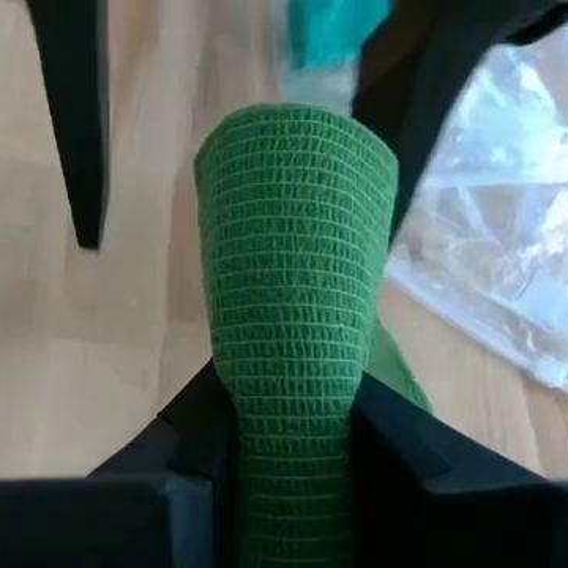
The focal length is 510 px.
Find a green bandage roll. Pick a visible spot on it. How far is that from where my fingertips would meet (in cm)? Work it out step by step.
Where the fingertips would meet: pixel (282, 372), depth: about 10.9 cm
Green bandage roll: pixel (295, 168), depth: about 8.4 cm
Forward = object depth - fingertip depth = 8.4 - 10.9 = -2.5 cm
Right of the fingertips: about 0.0 cm
Down from the fingertips: about -3.8 cm
Distance = sqrt(forward^2 + right^2 + down^2) = sqrt((-2.5)^2 + 0.0^2 + (-3.8)^2) = 4.5 cm
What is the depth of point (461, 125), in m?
0.27
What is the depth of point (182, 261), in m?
0.22
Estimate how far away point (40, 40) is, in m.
0.09
